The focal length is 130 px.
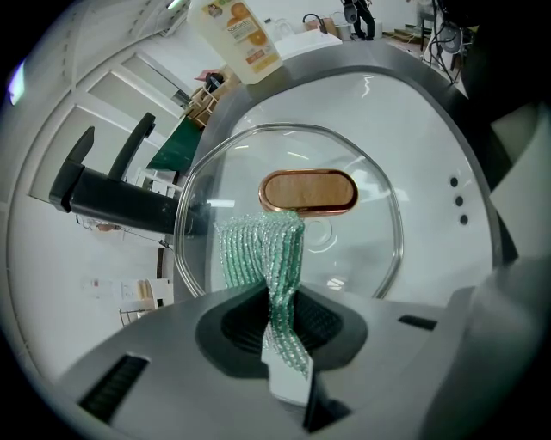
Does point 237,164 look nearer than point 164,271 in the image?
Yes

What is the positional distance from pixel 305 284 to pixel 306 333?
0.038 metres

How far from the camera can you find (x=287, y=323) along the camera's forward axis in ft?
0.288

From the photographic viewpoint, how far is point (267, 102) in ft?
0.610

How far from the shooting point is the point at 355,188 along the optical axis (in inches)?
3.48

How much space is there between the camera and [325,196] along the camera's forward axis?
8.8 cm

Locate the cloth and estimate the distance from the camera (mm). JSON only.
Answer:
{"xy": [263, 259], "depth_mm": 96}

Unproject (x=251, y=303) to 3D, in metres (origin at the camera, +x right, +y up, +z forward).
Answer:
(-0.016, -0.055, 0.076)

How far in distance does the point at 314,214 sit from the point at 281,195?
0.086 feet

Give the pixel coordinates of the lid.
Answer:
(362, 224)

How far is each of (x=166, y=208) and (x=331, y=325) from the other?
7.82 inches

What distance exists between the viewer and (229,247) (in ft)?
0.320

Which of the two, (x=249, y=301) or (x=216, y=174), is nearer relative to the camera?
(x=249, y=301)

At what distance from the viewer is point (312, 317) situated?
7.2 cm

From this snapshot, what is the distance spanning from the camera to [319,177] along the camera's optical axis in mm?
90

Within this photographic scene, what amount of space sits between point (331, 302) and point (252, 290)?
0.052m

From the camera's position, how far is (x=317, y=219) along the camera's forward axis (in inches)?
8.83

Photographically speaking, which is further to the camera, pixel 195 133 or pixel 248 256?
pixel 195 133

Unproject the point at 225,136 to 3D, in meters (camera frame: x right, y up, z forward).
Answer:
(-0.090, 0.151, 0.201)

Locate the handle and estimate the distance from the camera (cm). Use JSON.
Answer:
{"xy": [309, 192], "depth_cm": 8.8}
